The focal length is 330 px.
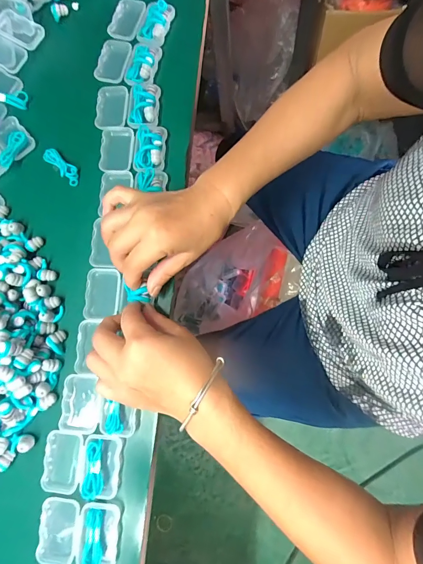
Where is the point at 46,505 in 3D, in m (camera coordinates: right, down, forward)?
(-0.159, 0.215, 0.318)

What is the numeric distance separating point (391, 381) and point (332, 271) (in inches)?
5.69

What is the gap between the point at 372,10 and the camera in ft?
2.48

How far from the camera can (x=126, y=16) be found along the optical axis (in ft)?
1.41

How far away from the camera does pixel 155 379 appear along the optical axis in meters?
0.27

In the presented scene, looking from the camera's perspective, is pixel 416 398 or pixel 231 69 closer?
pixel 416 398

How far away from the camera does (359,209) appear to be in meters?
0.40

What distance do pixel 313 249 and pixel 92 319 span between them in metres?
0.29

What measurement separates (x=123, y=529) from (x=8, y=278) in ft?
0.90

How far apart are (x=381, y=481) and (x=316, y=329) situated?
813 mm

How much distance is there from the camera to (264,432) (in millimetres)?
265

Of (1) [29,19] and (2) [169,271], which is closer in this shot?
(2) [169,271]

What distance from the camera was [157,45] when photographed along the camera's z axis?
40.9cm

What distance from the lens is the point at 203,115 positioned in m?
1.06

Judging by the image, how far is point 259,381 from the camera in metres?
0.50

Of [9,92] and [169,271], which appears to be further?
[9,92]

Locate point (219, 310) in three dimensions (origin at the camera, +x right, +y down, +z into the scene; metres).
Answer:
(0.019, 0.071, 0.831)

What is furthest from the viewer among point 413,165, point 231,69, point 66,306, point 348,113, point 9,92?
point 231,69

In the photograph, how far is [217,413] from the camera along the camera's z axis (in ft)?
0.87

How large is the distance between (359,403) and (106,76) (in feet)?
1.69

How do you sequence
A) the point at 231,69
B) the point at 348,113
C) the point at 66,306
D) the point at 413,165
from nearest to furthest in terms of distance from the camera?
the point at 413,165
the point at 348,113
the point at 66,306
the point at 231,69

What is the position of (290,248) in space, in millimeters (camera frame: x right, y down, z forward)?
(134, -57, 560)

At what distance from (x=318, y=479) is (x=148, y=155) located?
14.20 inches
